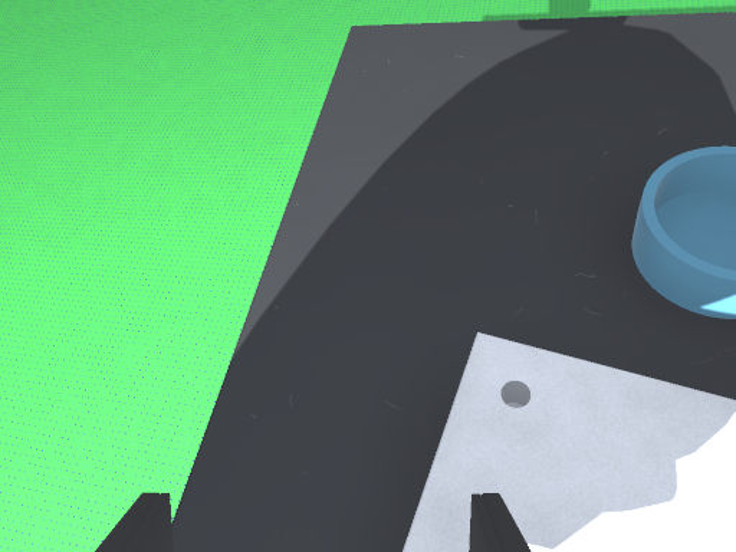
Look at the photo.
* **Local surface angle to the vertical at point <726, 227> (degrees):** 90°
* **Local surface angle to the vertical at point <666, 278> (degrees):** 3°
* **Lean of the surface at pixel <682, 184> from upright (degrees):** 2°
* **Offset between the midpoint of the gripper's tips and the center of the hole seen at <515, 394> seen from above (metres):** 0.065 m
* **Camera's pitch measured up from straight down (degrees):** 36°
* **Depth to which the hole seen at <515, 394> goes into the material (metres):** 0.017 m
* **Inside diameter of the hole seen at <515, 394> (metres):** 0.009 m
